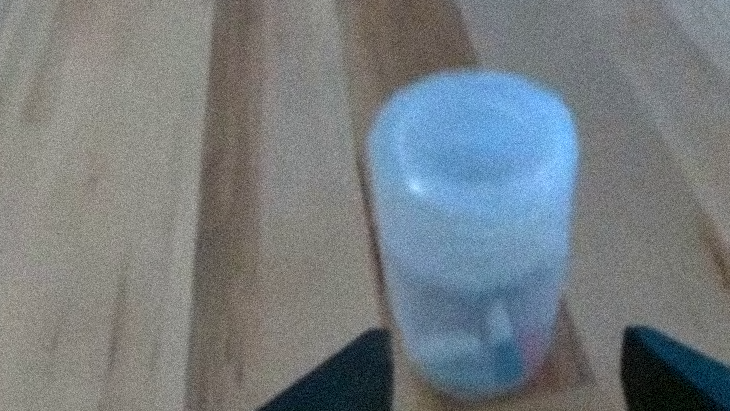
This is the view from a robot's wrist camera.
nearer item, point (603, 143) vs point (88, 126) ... point (603, 143)
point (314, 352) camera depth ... 139 millimeters
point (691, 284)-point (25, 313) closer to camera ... point (691, 284)
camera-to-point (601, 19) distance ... 206 millimeters
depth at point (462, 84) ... 98 millimeters
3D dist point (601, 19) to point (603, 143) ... 62 millimeters
